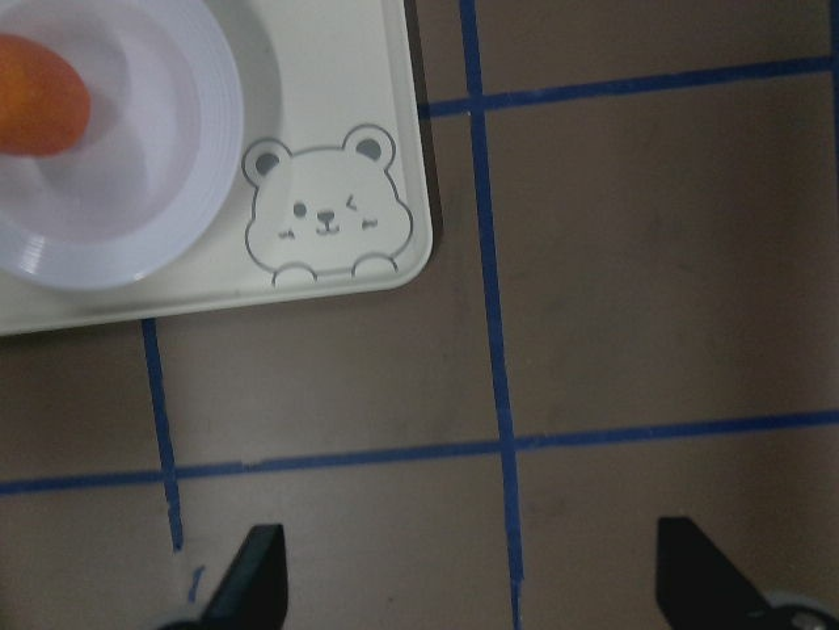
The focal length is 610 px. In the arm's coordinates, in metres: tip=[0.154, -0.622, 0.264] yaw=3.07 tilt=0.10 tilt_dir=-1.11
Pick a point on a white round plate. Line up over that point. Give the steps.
White round plate: pixel (95, 215)
Where the gripper would land: (459, 386)
Error right in the picture: about -0.249 m
Error up in the picture: about 0.123 m
Picture right, in the arm's axes = (cos(yaw), sin(yaw)) = (cos(3.07), sin(3.07)) = (-0.997, 0.072)
Picture up, in the arm's axes = (-sin(yaw), cos(yaw)) = (-0.072, -0.997)
Move = error right * picture right + error up * picture up = -0.249 * (-0.997, 0.072) + 0.123 * (-0.072, -0.997) = (0.239, -0.141) m
Target = tip + move = (0.154, -0.622) + (0.239, -0.141) = (0.393, -0.763) m
Length of the move = sqrt(0.239^2 + (-0.141)^2) = 0.277 m
Lined up before moving (within 0.02 m)? 0.277 >= 0.02, so no
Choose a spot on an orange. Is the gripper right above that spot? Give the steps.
Orange: pixel (45, 97)
Where the gripper would land: (459, 386)
Error right in the picture: about -0.244 m
Error up in the picture: about 0.186 m
Picture right, in the arm's axes = (cos(yaw), sin(yaw)) = (cos(3.07), sin(3.07)) = (-0.997, 0.072)
Picture up, in the arm's axes = (-sin(yaw), cos(yaw)) = (-0.072, -0.997)
Move = error right * picture right + error up * picture up = -0.244 * (-0.997, 0.072) + 0.186 * (-0.072, -0.997) = (0.230, -0.203) m
Target = tip + move = (0.154, -0.622) + (0.230, -0.203) = (0.384, -0.825) m
Length of the move = sqrt(0.230^2 + (-0.203)^2) = 0.307 m
Lined up (within 0.02 m)? 0.307 >= 0.02, so no
